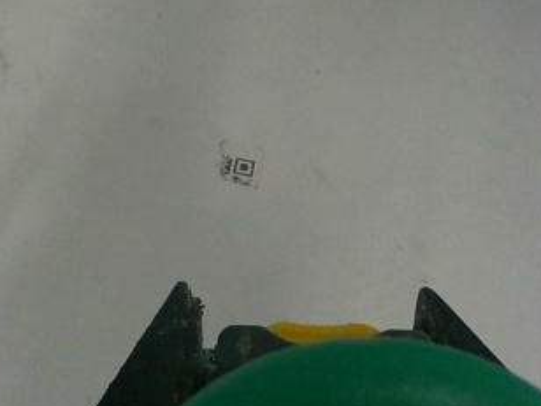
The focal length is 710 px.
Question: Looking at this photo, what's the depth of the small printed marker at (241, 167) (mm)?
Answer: 278

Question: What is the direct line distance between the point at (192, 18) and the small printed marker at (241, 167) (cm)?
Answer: 8.4

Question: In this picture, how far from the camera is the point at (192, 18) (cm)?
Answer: 31.6

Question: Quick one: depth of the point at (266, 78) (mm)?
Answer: 303

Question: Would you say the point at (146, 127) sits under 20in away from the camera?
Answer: yes

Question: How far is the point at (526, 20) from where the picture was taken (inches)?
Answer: 13.7

